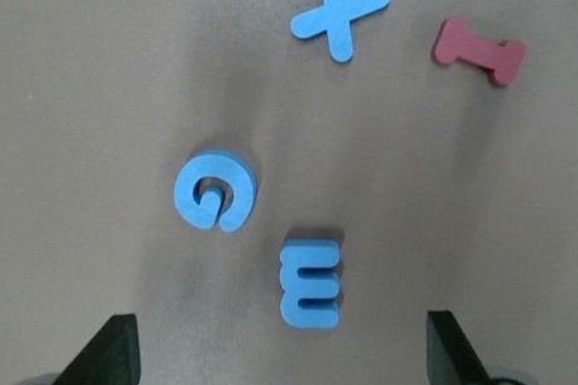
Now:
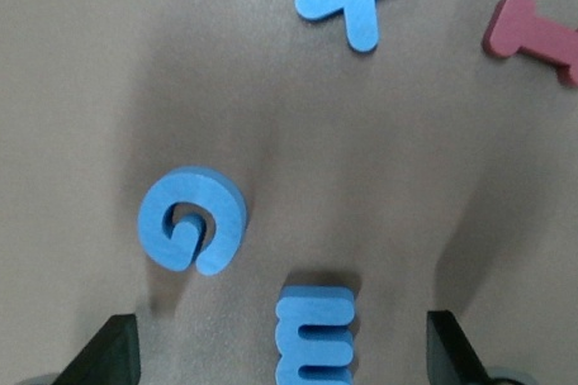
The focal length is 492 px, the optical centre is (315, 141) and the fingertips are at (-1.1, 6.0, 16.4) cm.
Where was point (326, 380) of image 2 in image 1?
[319, 309]
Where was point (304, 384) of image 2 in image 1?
[302, 313]
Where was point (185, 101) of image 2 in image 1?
[208, 100]
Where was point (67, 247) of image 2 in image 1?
[119, 213]
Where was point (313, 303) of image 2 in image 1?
[308, 251]
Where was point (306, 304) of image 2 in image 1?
[302, 252]
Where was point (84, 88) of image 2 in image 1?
[130, 91]
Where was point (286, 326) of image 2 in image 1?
[288, 269]
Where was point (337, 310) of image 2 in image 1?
[327, 256]
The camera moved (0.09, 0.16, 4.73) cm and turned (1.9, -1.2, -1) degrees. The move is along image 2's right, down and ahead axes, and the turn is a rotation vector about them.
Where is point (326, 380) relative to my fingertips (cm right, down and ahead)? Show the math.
Match in image 1: (319, 309)
Lens distortion: small
Without the rotation = (319, 309) rotated by (-1.9, 1.2, 1) degrees = (326, 328)
Shift in y = 328 - 380 = -52 px
Pixels from centre = 328 - 141 = 187 px
Depth = (focal length * move down - pixels from centre * move ahead) / shift = (492 * 0.16 - 187 * 4.73) / (-52) = (78.72 - 884.51) / (-52) = -805.79 / (-52) = 15.5 cm
Right of the camera = (x - centre x) * depth / focal length = (326 - 315) * 15.5 / 492 = 0.3 cm
Down from the camera = (y - centre y) * depth / focal length = (380 - 141) * 15.5 / 492 = 7.5 cm
From the fingertips = (right, down, depth) - fingertips = (0.3, 7.5, 15.5) - (-1.1, 6.0, 16.4) = (1.4, 1.5, -0.9) cm
Between the fingers? maybe
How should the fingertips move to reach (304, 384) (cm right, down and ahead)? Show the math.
Match in image 1: (302, 313)
Lens distortion: small
Without the rotation = (302, 313) rotated by (-1.9, 1.2, 1) degrees = (309, 331)
Shift in y = 331 - 384 = -53 px
Pixels from centre = 331 - 141 = 190 px
Depth = (focal length * move down - pixels from centre * move ahead) / shift = (492 * 0.16 - 190 * 4.73) / (-53) = (78.72 - 898.7) / (-53) = -819.98 / (-53) = 15.5 cm
Right of the camera = (x - centre x) * depth / focal length = (304 - 315) * 15.5 / 492 = -0.3 cm
Down from the camera = (y - centre y) * depth / focal length = (384 - 141) * 15.5 / 492 = 7.7 cm
From the fingertips = (right, down, depth) - fingertips = (-0.3, 7.7, 15.5) - (-1.1, 6.0, 16.4) = (0.8, 1.7, -0.9) cm
Between the fingers? maybe
